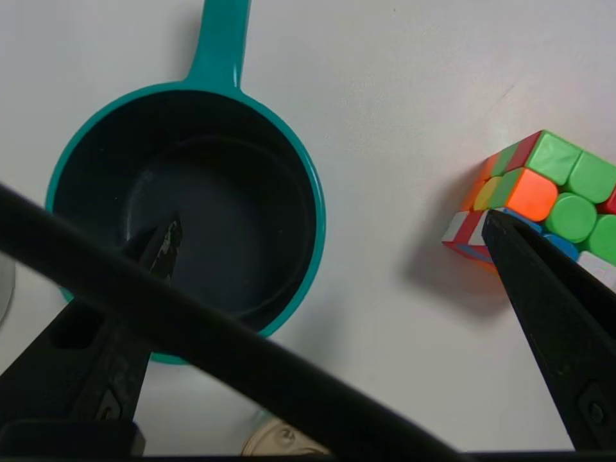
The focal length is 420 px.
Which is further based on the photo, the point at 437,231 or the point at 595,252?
the point at 437,231

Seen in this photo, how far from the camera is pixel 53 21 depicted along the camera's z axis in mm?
236

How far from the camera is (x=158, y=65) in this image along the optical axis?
0.767 ft

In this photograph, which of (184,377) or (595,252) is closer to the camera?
(595,252)

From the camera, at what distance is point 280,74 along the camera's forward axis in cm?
23.0

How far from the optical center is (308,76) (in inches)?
9.02

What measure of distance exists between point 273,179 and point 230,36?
80mm

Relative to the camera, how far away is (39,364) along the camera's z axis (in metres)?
0.068

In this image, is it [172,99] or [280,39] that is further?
[280,39]

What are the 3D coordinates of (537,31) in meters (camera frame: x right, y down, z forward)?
(0.125, -0.109, 0.225)

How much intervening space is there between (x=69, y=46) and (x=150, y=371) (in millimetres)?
193

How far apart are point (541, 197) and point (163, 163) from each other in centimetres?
18.7

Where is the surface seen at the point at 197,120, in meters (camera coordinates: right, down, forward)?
(-0.055, -0.055, 0.205)

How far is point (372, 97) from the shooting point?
0.228 metres

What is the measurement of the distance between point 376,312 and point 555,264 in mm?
136

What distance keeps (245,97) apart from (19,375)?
0.130 m

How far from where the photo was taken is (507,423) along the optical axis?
22.5 cm

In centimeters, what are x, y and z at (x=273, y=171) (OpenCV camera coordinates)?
(-1.9, -3.3, 22.8)

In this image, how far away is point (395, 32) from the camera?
0.227 metres

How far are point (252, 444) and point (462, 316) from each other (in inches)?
4.99

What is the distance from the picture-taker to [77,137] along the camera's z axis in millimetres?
167
